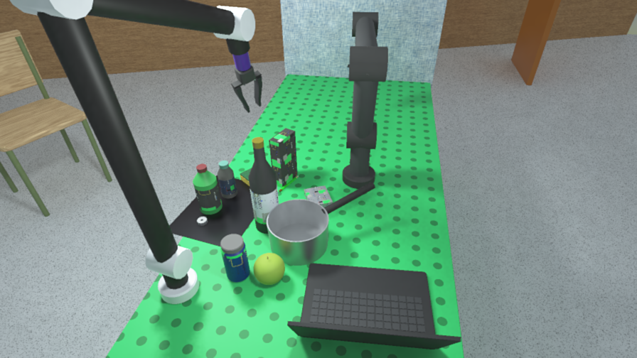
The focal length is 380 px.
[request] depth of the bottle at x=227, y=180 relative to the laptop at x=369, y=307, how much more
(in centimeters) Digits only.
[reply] 30.6
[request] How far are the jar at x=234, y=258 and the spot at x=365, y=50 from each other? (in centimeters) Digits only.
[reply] 60.1
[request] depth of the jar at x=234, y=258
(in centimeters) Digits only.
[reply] 93.0
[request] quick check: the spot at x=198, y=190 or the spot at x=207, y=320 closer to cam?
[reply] spot at x=207, y=320
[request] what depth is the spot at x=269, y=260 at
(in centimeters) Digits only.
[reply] 95.3
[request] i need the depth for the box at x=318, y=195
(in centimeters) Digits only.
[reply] 122.8
